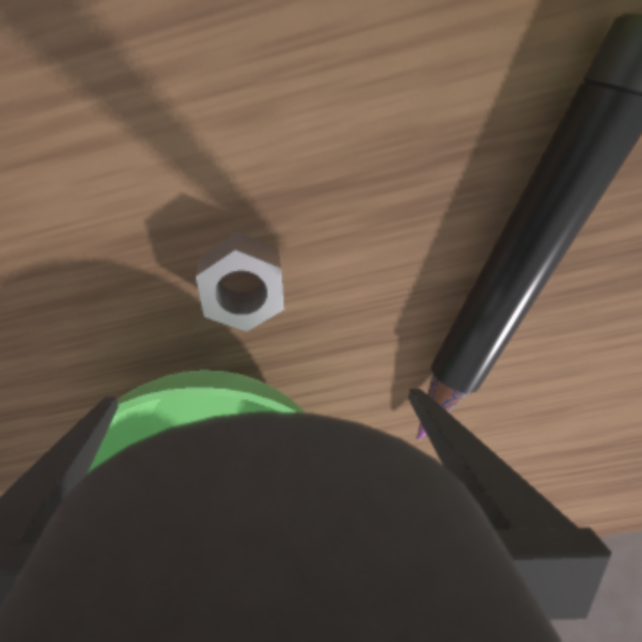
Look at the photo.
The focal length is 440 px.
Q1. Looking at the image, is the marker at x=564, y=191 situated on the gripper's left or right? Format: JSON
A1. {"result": "right"}

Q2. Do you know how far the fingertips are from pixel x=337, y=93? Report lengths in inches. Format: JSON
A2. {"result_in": 3.4}

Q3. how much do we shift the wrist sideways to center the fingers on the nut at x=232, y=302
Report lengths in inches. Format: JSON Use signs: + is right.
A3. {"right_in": -0.4}

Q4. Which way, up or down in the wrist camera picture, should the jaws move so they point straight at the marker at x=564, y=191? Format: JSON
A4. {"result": "up"}

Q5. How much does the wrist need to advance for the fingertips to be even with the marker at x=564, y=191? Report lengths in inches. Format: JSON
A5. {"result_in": 0.2}

